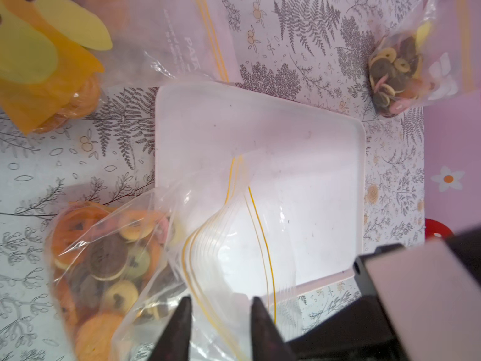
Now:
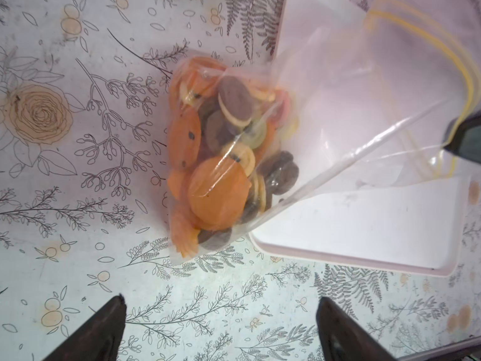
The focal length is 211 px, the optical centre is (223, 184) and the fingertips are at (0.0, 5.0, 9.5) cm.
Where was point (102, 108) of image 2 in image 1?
out of view
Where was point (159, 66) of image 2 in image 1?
[35, 214]
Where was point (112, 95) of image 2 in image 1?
out of view
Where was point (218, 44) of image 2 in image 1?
[96, 168]
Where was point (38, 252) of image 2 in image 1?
out of view
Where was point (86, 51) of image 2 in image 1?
out of view
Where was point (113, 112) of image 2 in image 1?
out of view
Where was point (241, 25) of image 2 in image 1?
[117, 140]
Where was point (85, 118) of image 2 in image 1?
out of view
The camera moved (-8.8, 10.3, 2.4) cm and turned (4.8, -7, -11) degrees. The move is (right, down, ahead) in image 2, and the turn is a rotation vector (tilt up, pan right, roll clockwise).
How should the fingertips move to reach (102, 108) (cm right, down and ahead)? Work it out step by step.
Match in image 1: out of view, so can't triangulate
Depth by eye ≈ 16.2 cm
Right of the camera ≈ -9.3 cm
Down from the camera ≈ -5.5 cm
Offset = (right, down, depth) − fingertips = (-9.3, -5.5, 16.2) − (0.0, 5.0, 9.5) = (-9.3, -10.5, 6.7) cm
If I closed now, would that point be between the fingertips? no
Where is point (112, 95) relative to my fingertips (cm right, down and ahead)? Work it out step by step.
Match in image 1: out of view, so can't triangulate
Depth by eye ≈ 16.4 cm
Right of the camera ≈ -8.6 cm
Down from the camera ≈ -6.5 cm
Offset = (right, down, depth) − fingertips = (-8.6, -6.5, 16.4) − (0.0, 5.0, 9.5) = (-8.6, -11.5, 6.9) cm
If I closed now, would that point be between the fingertips? no
